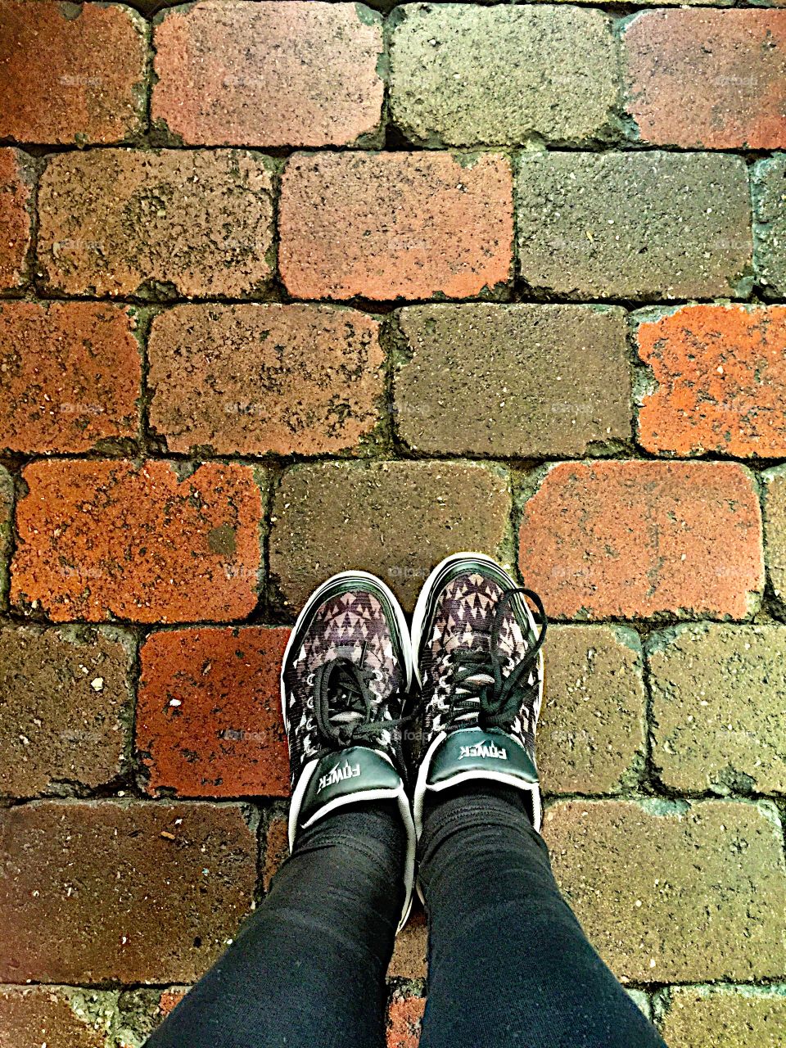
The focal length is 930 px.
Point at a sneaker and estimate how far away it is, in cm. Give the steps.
Pixel: (347, 703)
Edges: (347, 571), (404, 920)
Size in the image = √((404 - 347)² + (920 - 571)²) = 354 px
True size ≈ 26.0 cm
Distance = focal length · true size / size in the image = 930 · 26.0 / 354 = 68.3 cm
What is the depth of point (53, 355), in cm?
70.6
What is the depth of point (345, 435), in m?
0.702
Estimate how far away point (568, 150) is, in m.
0.713
